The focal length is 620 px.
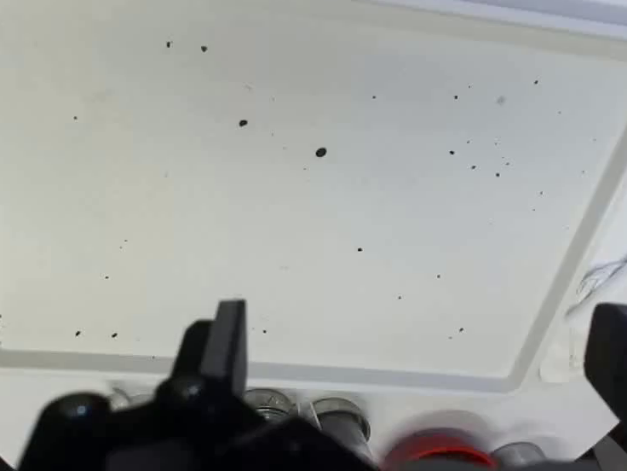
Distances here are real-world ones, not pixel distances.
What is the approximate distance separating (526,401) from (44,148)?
2.155ft

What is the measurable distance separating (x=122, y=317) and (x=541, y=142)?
475mm

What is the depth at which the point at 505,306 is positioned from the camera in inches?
28.89

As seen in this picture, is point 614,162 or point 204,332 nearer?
point 204,332

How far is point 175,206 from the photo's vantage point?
0.61 meters

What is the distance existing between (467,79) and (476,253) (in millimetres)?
197

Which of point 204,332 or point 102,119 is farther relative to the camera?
point 102,119

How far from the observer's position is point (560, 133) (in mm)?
626

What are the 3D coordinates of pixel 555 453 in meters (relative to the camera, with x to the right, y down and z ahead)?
(0.344, 0.310, 0.889)

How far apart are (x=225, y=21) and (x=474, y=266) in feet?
1.22

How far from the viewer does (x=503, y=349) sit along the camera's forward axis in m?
0.77

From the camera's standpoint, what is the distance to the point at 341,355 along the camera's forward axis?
74.2cm

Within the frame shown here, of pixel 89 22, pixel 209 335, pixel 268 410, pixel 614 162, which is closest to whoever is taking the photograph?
pixel 209 335

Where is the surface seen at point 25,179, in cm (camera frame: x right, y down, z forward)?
(-27.0, -5.2, 58.2)

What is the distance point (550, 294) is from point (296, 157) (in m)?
0.35

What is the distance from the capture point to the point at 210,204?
619 mm

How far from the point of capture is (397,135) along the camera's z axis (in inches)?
23.87

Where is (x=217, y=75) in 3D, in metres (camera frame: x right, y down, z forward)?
(-0.085, -0.141, 0.554)

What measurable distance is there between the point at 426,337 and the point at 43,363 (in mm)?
444

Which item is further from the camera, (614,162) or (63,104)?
(614,162)

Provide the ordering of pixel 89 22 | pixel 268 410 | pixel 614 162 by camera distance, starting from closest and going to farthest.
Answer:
pixel 89 22, pixel 614 162, pixel 268 410

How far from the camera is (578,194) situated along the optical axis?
665 millimetres

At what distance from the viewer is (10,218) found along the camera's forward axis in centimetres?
60.2
